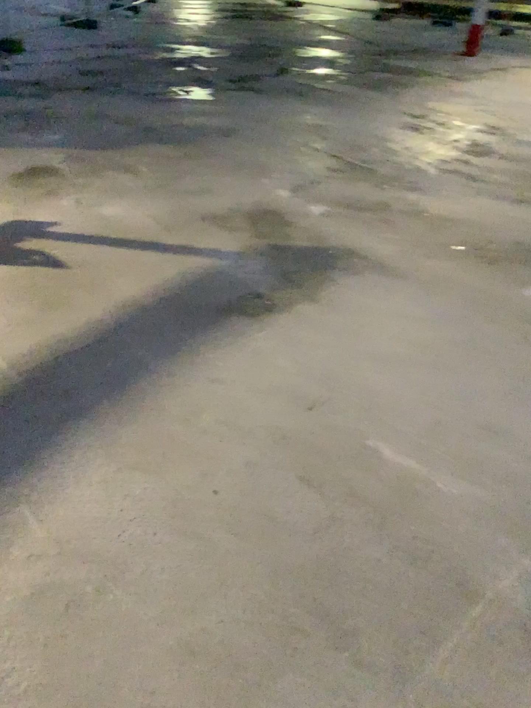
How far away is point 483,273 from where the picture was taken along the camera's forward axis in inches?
124

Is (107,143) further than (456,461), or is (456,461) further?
(107,143)

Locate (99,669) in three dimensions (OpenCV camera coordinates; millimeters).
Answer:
(-373, 731, 1321)

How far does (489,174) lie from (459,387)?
9.70ft

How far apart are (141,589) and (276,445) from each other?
2.09ft

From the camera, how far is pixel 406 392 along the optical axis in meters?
2.20

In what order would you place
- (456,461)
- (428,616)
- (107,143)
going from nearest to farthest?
(428,616) < (456,461) < (107,143)

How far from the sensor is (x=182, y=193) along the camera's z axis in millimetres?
3822

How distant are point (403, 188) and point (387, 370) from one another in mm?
2346

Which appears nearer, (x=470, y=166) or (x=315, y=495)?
(x=315, y=495)

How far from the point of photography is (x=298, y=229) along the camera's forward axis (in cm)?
348

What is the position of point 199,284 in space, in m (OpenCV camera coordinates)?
(-0.31, -0.30, 2.81)

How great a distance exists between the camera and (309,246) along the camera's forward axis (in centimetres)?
330

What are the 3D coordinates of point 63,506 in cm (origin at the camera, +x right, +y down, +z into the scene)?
(-58, 46, 168)

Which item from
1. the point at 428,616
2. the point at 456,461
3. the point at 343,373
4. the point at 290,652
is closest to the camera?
the point at 290,652

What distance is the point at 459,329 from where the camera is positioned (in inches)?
104

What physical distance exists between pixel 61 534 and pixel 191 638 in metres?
0.48

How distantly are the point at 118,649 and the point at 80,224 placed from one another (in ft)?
8.23

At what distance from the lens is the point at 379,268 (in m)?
3.12

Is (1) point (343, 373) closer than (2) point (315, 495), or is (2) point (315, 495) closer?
(2) point (315, 495)

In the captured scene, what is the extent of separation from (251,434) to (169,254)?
4.67 ft

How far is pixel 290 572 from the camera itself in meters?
1.54

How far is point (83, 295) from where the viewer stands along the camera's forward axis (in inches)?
105
